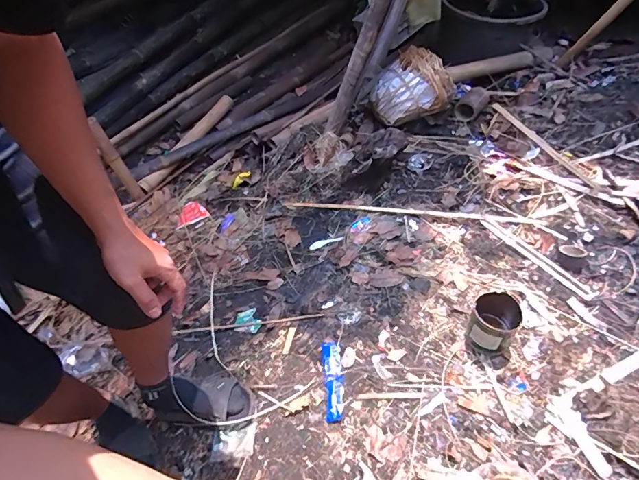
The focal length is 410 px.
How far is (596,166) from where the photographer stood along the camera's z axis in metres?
1.30

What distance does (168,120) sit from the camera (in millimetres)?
2182

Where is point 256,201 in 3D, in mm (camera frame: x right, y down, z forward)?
(-246, -150, 1592)

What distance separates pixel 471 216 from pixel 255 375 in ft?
2.54

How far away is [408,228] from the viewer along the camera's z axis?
4.200ft

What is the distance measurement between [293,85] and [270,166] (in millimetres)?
896

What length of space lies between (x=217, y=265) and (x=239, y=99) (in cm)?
124.7

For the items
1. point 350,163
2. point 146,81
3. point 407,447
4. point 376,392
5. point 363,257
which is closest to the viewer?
point 407,447

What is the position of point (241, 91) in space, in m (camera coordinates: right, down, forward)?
(-0.449, -0.857, 2.369)

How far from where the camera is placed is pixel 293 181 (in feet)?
5.17

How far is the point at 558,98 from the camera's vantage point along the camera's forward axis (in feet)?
5.37

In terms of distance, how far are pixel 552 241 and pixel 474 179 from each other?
326 millimetres

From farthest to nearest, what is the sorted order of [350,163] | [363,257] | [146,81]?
[146,81], [350,163], [363,257]

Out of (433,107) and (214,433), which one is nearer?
(214,433)

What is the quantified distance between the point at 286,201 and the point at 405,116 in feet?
1.82

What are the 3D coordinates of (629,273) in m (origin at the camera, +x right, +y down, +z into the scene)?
(0.807, 0.087, 1.067)

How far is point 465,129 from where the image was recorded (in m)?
1.57

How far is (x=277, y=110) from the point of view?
6.863 ft

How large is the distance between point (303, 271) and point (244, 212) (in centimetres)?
45.2

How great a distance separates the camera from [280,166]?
1.61 metres

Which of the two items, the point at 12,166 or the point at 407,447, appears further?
the point at 407,447

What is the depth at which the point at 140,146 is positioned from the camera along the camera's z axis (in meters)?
2.14

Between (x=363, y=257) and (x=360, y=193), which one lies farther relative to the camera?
(x=360, y=193)
